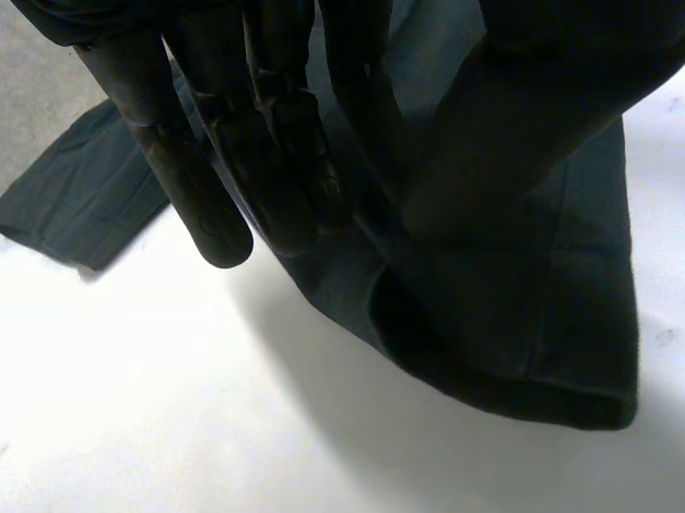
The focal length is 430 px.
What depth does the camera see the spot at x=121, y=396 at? 18.6 cm.
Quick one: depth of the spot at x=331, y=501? Approximately 13.3 cm.
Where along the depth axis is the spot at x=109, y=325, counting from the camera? It's about 22.0 cm away.
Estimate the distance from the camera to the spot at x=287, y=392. About 16.2 cm from the camera.
